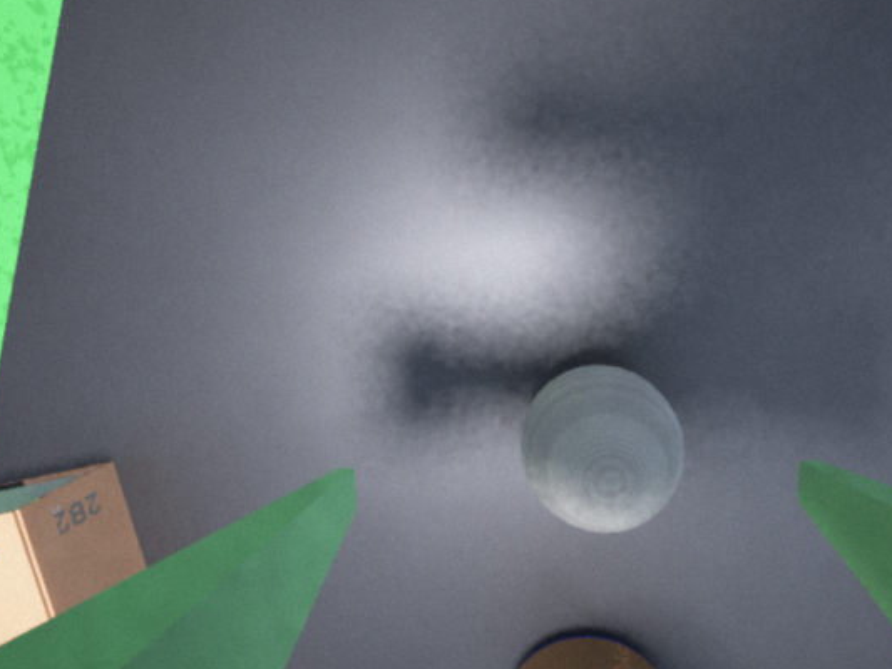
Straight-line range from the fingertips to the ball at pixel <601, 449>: 1 cm.
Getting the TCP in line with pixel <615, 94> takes 1 cm right and 10 cm up.
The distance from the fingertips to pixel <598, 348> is 5 cm.
